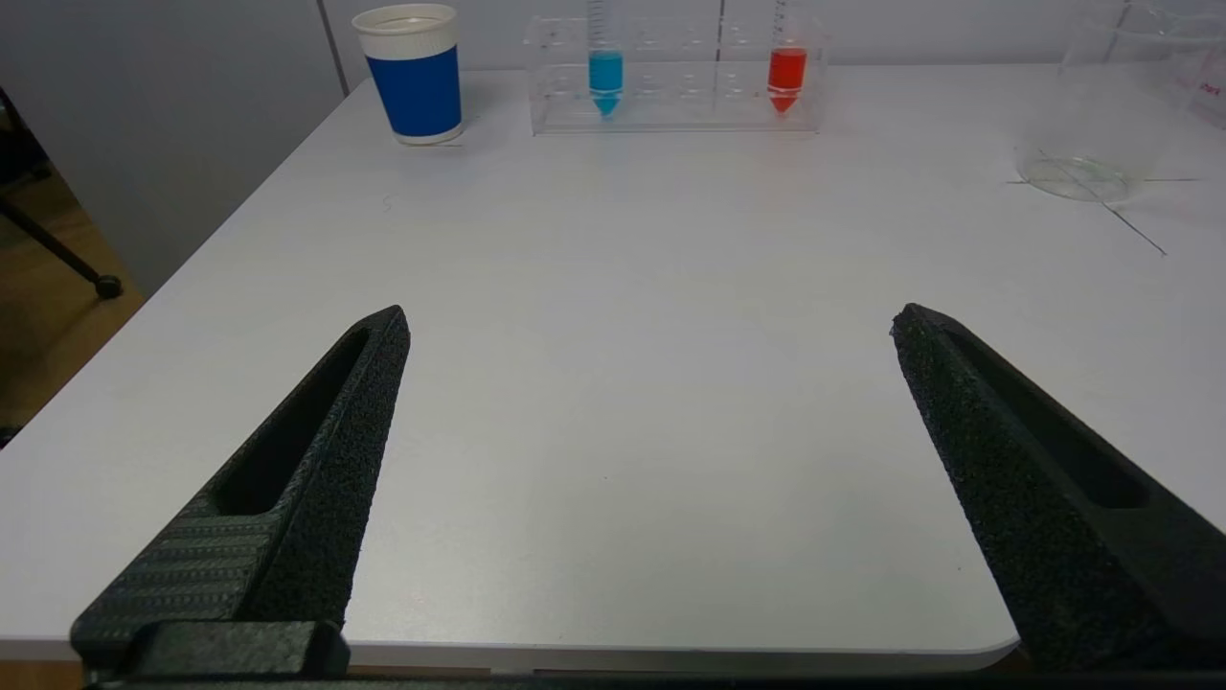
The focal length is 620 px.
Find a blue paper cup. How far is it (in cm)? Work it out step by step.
Position in the image: (406, 32)
Edges: (373, 76), (458, 72)
Span in pixels = √((458 - 373)² + (76 - 72)²) = 85 px
Real span ≈ 6.4 cm
Distance from the camera = focal length · real span / span in pixels = 620 · 6.4 / 85 = 46.7 cm
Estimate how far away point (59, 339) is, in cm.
144.0
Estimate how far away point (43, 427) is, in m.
0.290
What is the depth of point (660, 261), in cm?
37.5
